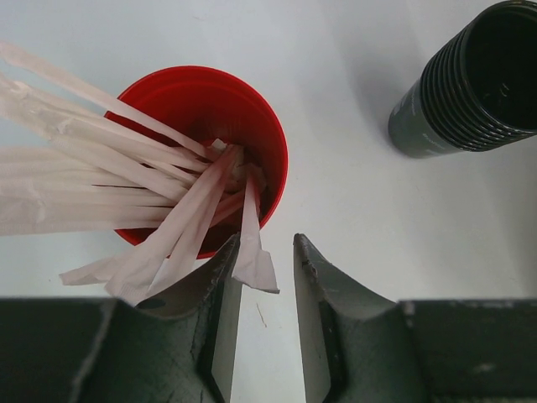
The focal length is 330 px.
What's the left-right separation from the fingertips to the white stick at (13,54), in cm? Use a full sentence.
Measured left/right from the fingertips, the white stick at (13,54) sits 9.0 cm left.
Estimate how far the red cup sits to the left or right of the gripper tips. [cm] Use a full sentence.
Seen from the wrist camera, the red cup is offset from the fingertips by 4.4 cm left.
